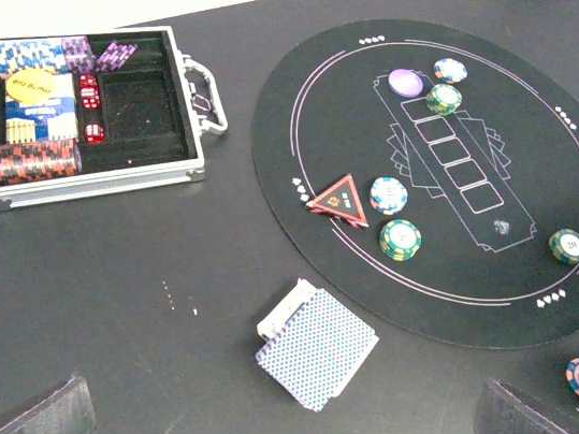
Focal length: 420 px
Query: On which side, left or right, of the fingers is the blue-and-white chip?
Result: The answer is right.
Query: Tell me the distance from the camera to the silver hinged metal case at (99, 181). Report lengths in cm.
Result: That's 40.4 cm.
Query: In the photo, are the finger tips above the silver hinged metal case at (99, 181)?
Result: No.
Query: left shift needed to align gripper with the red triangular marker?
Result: no
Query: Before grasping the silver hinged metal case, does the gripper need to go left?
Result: yes
